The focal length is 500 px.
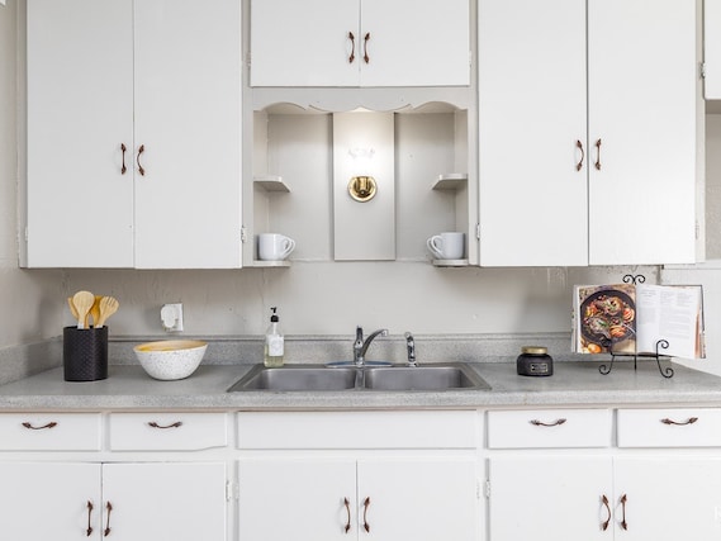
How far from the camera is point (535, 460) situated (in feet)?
5.36

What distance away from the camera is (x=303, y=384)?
81.5 inches

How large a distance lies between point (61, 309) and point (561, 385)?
209 cm

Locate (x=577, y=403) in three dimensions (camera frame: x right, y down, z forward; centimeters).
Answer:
(71, 44, 164)

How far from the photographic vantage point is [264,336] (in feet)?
7.19

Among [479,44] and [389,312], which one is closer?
[479,44]

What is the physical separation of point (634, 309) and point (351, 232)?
3.85 ft

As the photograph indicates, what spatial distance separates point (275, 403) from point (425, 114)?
1.38m

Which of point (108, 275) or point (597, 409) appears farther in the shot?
point (108, 275)

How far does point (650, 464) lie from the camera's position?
163 centimetres

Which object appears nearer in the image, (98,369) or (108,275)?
(98,369)

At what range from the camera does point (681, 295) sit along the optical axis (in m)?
1.85

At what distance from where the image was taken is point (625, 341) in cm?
190

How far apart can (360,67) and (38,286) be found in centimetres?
157

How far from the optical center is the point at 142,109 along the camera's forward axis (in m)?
1.89

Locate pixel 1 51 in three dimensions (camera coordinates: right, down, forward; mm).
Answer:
(-1306, -799, 1834)

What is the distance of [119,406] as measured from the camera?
64.0 inches

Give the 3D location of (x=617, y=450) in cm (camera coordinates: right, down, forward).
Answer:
(85, 59, 164)

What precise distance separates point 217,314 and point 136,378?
439 millimetres

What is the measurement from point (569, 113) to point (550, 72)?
0.55ft

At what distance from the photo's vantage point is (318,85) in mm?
1894
